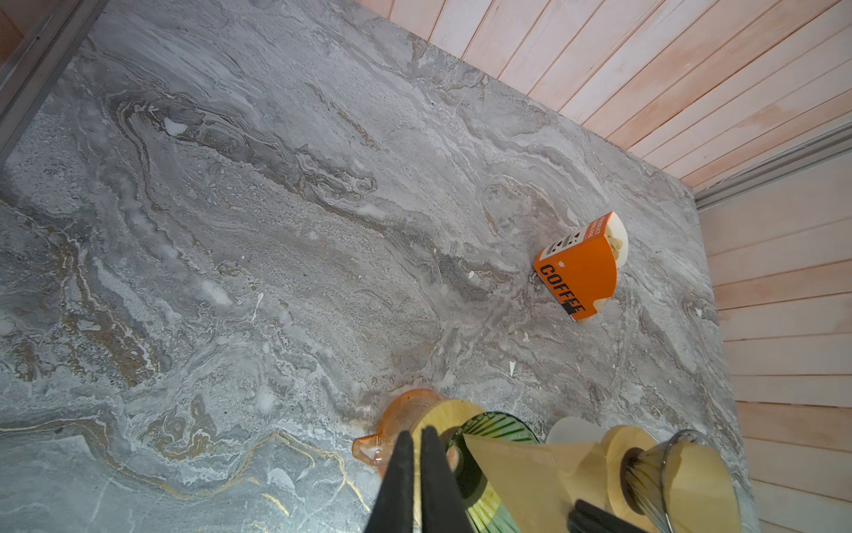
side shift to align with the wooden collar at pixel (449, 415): right 3.0 cm
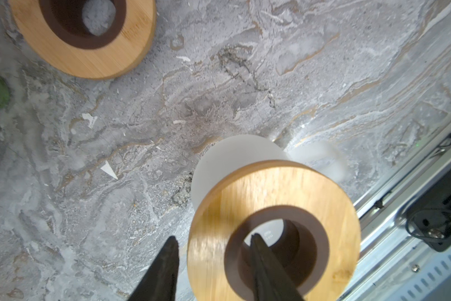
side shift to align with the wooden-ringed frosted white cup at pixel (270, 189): right 2.8 cm
